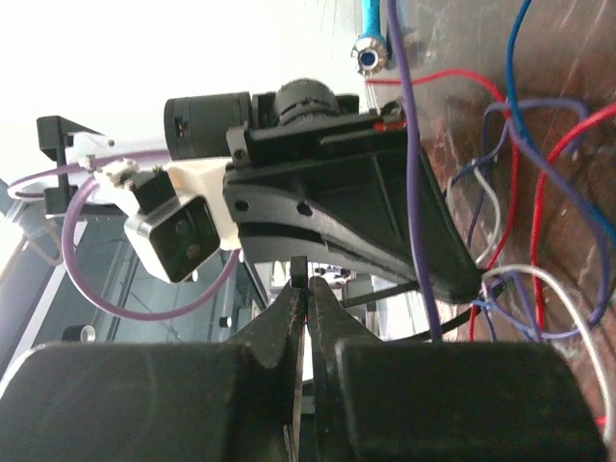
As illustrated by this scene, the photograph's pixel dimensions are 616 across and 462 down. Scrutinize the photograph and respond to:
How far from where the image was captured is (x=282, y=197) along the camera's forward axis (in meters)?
0.18

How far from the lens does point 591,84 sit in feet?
0.32

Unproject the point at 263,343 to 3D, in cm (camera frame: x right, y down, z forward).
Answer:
(-1.0, 2.3, 7.9)

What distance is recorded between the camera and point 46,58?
71.6cm

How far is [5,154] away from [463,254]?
99.8 cm

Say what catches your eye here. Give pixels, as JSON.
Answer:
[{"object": "wires", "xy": [539, 290]}, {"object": "tie", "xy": [299, 265]}]

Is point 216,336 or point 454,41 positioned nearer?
point 454,41

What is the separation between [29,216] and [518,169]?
3.878 ft

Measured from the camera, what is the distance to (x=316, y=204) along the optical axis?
17.7cm

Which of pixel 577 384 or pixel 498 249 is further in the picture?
pixel 498 249

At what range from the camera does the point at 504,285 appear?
163 millimetres

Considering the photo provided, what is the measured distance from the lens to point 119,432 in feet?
0.10

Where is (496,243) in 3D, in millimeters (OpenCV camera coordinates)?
(84, 5, 170)

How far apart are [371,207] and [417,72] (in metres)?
0.17

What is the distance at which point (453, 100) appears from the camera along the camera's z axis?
21.1cm

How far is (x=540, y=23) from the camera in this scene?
11.7 cm

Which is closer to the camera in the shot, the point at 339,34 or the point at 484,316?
the point at 484,316

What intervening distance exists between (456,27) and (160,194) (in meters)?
0.18
